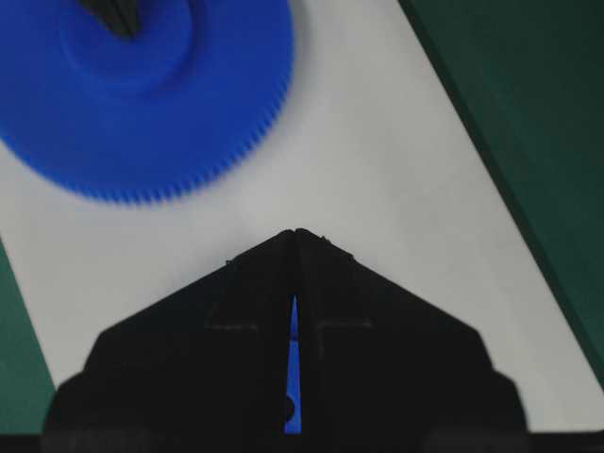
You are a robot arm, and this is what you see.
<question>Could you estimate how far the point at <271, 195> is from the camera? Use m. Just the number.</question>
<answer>0.298</answer>
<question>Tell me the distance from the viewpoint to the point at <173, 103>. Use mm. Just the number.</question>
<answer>288</answer>
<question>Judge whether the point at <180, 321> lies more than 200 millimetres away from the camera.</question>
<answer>no</answer>
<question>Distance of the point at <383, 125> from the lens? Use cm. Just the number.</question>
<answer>30.1</answer>
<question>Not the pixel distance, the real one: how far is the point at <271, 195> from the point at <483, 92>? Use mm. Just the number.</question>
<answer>119</answer>
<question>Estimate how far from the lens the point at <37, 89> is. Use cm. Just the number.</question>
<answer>28.5</answer>
